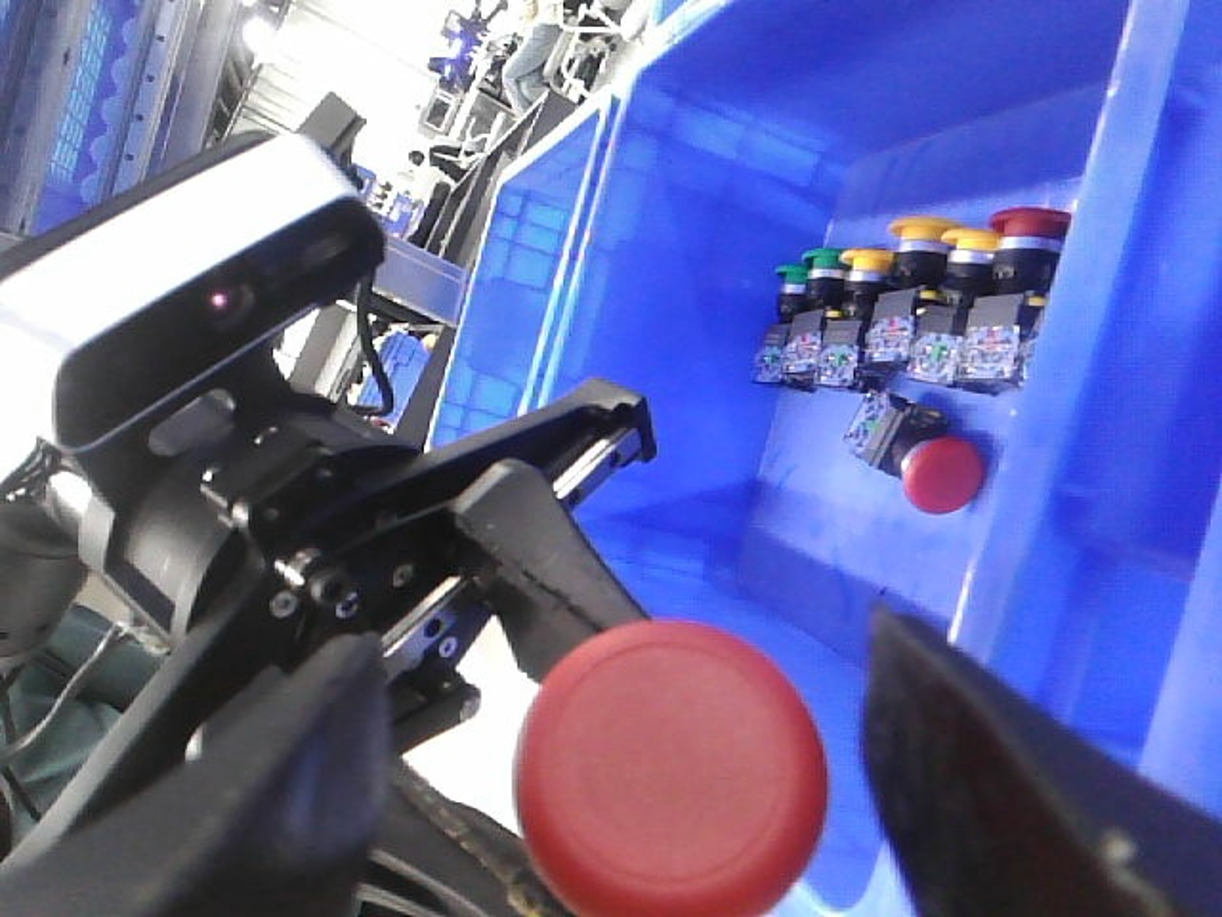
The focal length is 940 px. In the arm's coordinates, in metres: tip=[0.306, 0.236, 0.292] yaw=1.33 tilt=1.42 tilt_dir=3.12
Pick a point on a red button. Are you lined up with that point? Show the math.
Red button: at (673, 788)
Spot straight below the gripper: (633, 696)
Offset right in the image ≈ -0.001 m
Offset up in the image ≈ -0.009 m
Image right, in the arm's axes = (cos(yaw), sin(yaw)) = (cos(1.33), sin(1.33)) = (0.238, 0.971)
Image up, in the arm's axes = (-sin(yaw), cos(yaw)) = (-0.971, 0.238)
Move = offset right * image right + offset up * image up = -0.001 * (0.238, 0.971) + (-0.009) * (-0.971, 0.238) = (0.009, -0.003) m
Goal = tip + move = (0.306, 0.236) + (0.009, -0.003) = (0.315, 0.233) m
Length of the move = sqrt(0.009^2 + (-0.003)^2) = 0.009 m
Lined up (within 0.02 m)? 0.009 < 0.02, so yes
